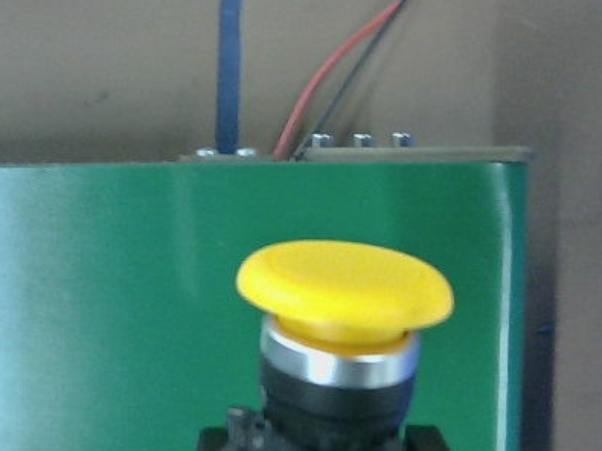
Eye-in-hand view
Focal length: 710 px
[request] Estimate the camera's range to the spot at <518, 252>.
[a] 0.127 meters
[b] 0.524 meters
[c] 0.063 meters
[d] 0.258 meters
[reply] d
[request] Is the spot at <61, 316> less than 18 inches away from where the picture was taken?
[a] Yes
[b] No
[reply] a
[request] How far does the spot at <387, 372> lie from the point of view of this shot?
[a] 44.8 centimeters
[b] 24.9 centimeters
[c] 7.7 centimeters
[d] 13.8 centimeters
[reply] d
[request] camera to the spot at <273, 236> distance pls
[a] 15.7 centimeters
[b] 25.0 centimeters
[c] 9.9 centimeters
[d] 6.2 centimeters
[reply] b
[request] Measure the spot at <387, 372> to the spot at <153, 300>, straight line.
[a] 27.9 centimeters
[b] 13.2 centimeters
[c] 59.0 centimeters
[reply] b
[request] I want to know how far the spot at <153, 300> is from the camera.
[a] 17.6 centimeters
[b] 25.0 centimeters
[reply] b
